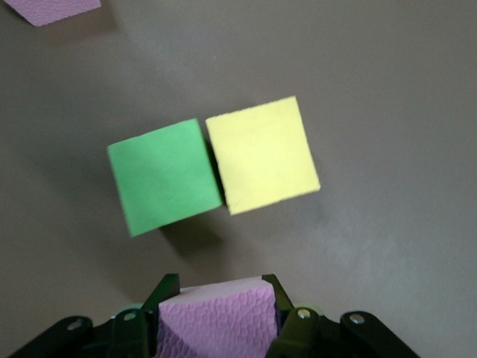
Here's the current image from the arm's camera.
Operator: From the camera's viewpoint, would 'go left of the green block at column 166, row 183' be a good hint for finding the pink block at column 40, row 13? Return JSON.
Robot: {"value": "yes"}
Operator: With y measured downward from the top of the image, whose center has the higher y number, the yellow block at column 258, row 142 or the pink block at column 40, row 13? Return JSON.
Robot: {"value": "the yellow block"}
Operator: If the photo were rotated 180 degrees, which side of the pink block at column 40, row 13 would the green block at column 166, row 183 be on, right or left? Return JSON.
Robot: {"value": "left"}
